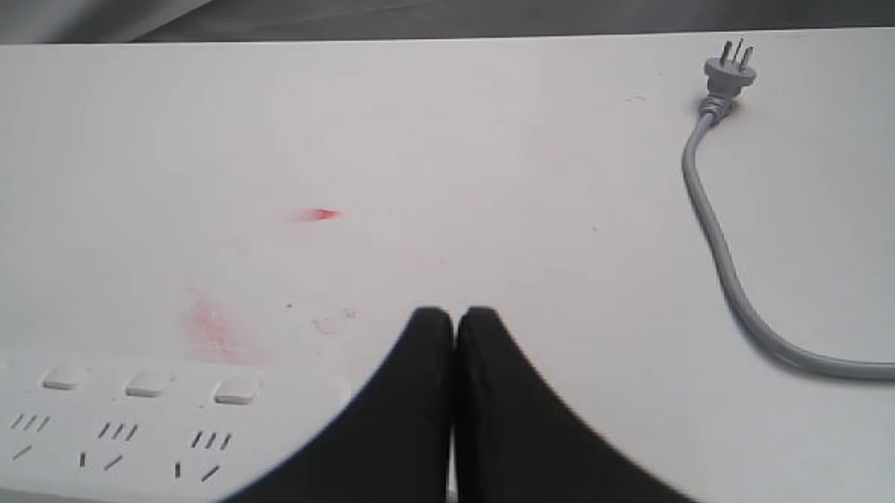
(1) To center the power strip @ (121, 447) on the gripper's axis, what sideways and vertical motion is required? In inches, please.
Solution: Left 5.1 in and down 5.1 in
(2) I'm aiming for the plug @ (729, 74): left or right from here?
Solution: Right
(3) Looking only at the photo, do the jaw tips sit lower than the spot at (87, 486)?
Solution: No
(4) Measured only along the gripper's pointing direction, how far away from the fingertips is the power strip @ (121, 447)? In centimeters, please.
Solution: 14.9 cm
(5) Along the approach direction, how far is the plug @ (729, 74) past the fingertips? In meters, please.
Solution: 0.399 m
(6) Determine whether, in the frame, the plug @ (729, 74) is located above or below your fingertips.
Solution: Above
